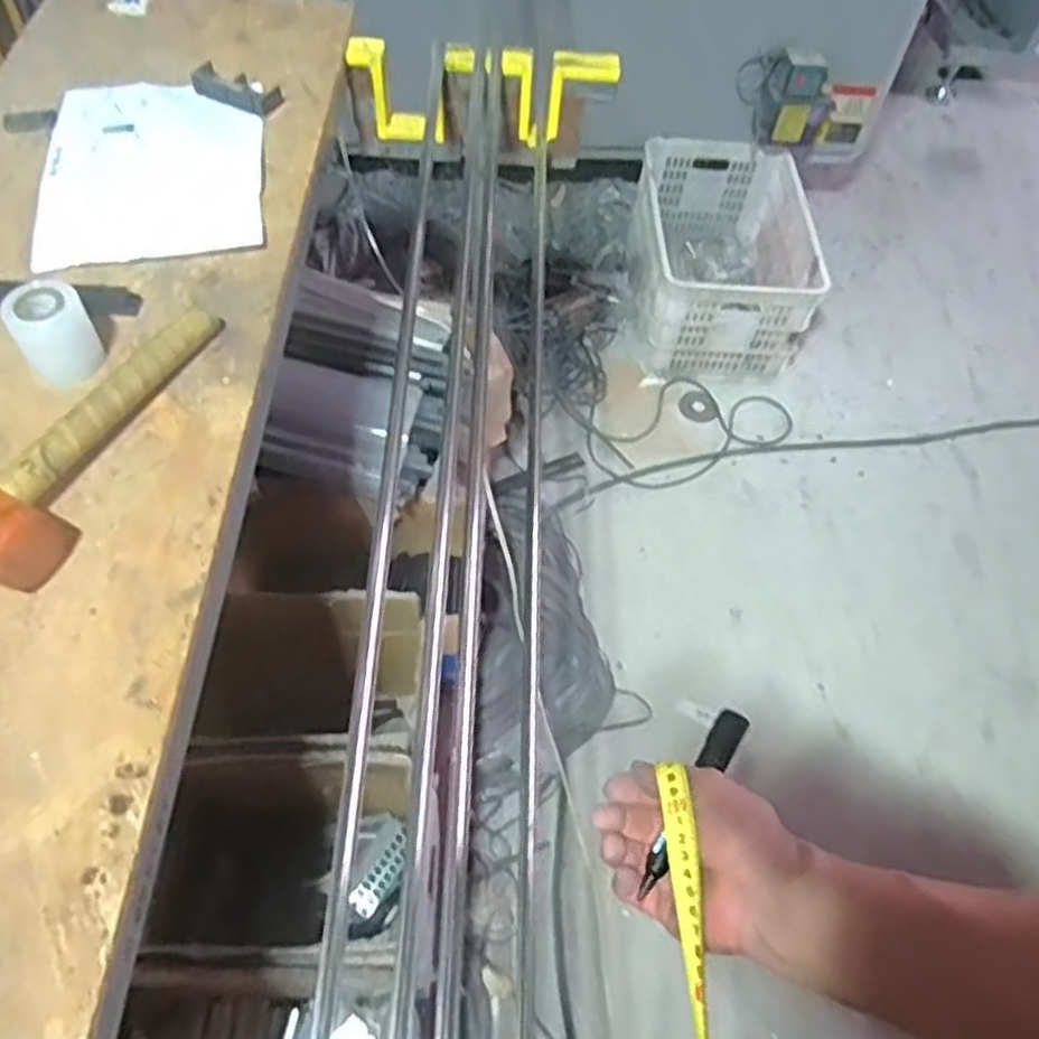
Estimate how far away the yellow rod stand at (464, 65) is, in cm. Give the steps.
Edges: (344, 61), (619, 80)
Actual span ≈ 35.0 cm
Span in pixels = sqrt((619 - 344)^2 + (80 - 61)^2) = 276 px
Focal length ≈ 860 px
Distance = focal length * actual span / span in pixels = 860 * 35.0 / 276 = 109.1 cm
